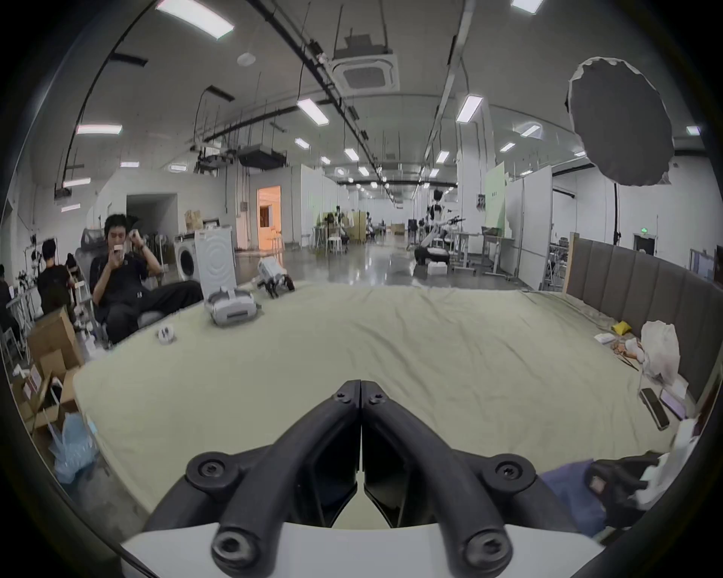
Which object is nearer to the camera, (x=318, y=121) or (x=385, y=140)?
(x=318, y=121)

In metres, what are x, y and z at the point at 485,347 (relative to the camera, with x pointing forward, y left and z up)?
(0.511, -0.339, -0.158)

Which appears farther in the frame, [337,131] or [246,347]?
[337,131]

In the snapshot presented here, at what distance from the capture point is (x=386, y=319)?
697 mm

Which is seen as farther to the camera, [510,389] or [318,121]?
[318,121]

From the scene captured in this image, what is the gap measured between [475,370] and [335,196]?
773.3cm

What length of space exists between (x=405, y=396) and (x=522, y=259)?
11.685 feet

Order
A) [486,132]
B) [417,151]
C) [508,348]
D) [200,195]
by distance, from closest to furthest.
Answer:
1. [508,348]
2. [486,132]
3. [200,195]
4. [417,151]

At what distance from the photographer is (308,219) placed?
22.191ft

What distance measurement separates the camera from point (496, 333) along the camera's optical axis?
0.575 m

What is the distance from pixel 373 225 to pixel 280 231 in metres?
3.219

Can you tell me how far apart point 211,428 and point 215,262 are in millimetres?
2443

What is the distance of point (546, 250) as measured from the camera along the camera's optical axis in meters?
2.035

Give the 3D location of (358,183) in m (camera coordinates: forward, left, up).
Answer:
(7.015, 0.116, 3.787)

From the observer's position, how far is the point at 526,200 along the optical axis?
2.494 metres

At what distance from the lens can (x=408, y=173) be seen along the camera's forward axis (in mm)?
6825

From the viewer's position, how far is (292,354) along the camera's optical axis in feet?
1.618

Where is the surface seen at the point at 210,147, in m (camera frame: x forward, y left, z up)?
(4.281, 4.448, 4.181)

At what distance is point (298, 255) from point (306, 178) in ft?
9.427

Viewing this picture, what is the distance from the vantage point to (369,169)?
22.988 feet

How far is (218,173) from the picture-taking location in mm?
5707

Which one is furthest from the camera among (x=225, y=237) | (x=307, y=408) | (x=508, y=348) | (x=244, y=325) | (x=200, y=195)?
(x=200, y=195)

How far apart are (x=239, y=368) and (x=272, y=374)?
0.092 m
